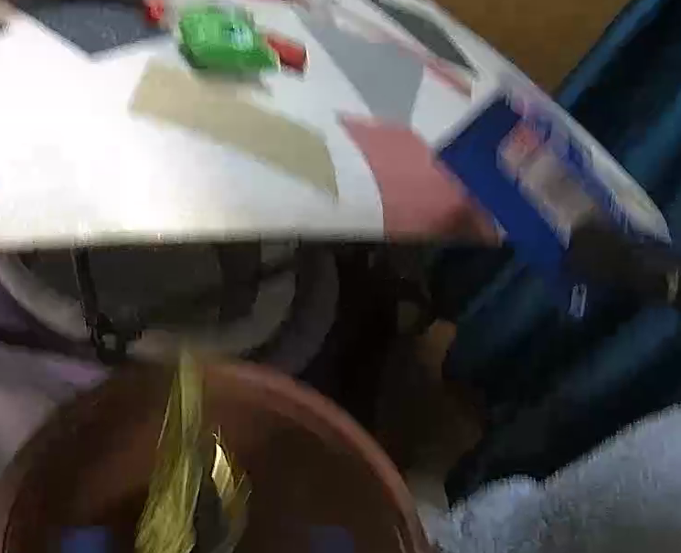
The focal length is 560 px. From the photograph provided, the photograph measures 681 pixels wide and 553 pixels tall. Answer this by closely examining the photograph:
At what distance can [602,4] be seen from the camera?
0.73m

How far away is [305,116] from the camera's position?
0.25 metres

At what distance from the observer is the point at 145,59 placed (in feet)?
0.74

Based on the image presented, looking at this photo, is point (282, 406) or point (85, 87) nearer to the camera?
point (85, 87)

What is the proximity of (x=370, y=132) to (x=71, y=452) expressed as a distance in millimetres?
235

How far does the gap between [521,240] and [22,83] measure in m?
0.18

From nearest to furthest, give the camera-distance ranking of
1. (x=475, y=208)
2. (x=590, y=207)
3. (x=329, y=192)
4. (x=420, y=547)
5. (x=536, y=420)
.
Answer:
1. (x=590, y=207)
2. (x=329, y=192)
3. (x=475, y=208)
4. (x=420, y=547)
5. (x=536, y=420)

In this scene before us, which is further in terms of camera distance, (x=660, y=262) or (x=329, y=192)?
(x=329, y=192)

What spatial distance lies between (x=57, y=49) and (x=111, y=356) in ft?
0.85

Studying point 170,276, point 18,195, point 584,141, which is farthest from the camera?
point 584,141

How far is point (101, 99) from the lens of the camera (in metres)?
0.19

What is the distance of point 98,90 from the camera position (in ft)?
0.63

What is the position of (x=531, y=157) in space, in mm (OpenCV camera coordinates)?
(67, -43, 185)

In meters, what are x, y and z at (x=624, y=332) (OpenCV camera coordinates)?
(0.333, 0.047, 0.592)

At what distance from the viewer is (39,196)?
0.15 metres

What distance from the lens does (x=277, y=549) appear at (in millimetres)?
410

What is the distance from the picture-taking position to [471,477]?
722 millimetres

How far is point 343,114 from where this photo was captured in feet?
0.90

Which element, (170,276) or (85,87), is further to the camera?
(170,276)

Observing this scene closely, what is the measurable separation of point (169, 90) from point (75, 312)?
290mm

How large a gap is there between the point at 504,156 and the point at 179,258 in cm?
41.3

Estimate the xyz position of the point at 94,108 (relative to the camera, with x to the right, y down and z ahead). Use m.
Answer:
(-0.084, -0.064, 0.185)

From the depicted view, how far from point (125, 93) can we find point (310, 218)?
8.6cm
